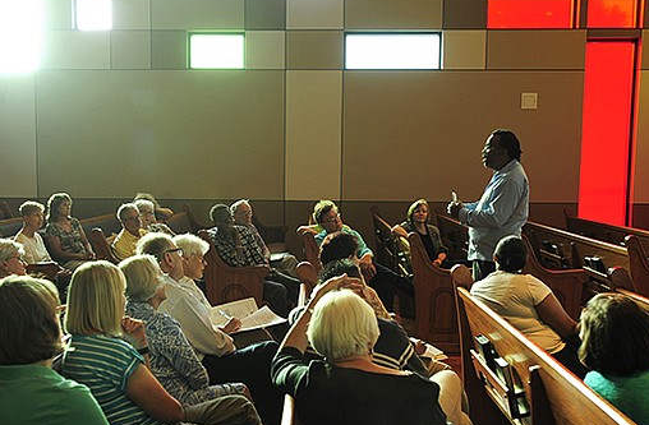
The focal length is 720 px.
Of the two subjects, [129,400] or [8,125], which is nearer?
[129,400]

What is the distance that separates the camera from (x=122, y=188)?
8.57 meters

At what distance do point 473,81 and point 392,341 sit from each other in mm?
6373

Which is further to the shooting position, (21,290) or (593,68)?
(593,68)

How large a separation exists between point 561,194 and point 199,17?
466 cm

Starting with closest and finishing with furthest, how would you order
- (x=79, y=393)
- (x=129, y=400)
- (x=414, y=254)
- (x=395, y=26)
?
(x=79, y=393) → (x=129, y=400) → (x=414, y=254) → (x=395, y=26)

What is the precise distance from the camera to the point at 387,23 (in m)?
8.38

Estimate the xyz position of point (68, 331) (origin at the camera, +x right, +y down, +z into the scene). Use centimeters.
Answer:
(-74, 34, 206)

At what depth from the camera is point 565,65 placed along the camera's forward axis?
27.2ft

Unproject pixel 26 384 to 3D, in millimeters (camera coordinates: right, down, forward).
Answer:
(-654, 378, 1562)

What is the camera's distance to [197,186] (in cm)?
859

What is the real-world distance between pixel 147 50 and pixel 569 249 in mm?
5335

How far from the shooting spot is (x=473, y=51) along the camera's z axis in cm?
833

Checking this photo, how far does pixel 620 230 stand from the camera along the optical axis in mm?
6383

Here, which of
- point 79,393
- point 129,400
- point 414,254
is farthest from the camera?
point 414,254

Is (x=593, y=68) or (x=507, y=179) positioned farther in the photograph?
(x=593, y=68)

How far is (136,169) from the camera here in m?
8.56

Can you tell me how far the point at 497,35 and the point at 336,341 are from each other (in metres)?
7.12

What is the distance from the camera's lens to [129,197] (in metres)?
8.59

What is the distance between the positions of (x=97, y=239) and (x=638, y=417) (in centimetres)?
421

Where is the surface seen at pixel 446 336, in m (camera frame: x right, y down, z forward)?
(0.85, 0.87, 5.03)

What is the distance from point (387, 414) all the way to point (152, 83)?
24.3ft

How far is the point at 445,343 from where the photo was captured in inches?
198
